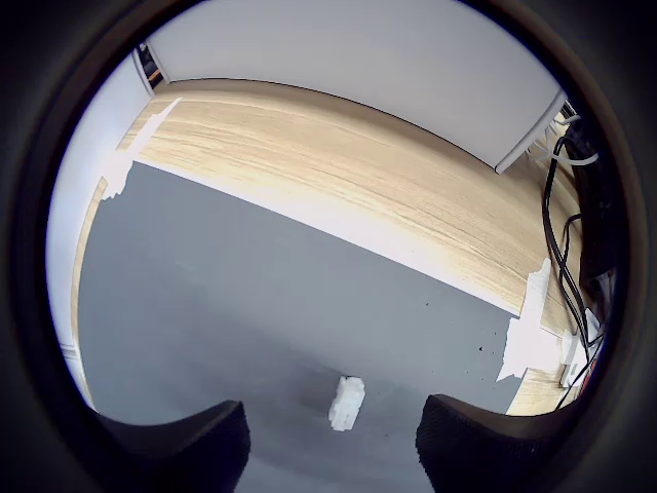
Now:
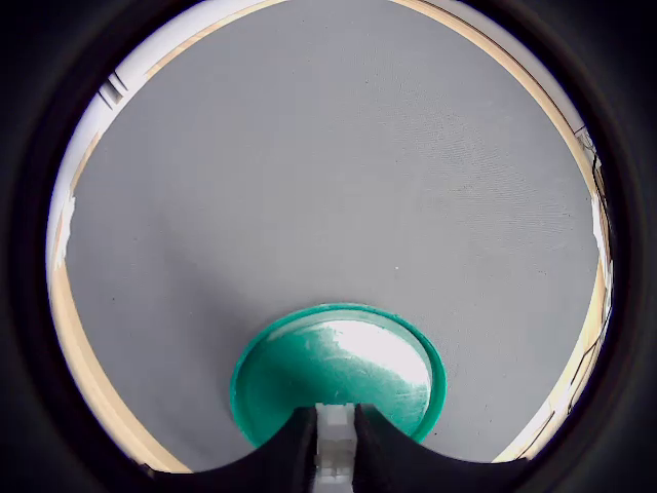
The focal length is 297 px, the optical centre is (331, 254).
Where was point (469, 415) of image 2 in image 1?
out of view
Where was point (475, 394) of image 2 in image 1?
out of view
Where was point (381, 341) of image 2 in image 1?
out of view
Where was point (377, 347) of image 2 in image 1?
out of view
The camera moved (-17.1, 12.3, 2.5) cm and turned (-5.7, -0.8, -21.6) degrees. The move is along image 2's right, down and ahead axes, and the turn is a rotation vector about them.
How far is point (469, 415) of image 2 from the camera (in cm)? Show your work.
Match in image 1: out of view, so can't triangulate
Depth by eye ~ 10.0 cm
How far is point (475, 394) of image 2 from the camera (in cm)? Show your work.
Match in image 1: out of view, so can't triangulate
Depth by eye ~ 10.2 cm
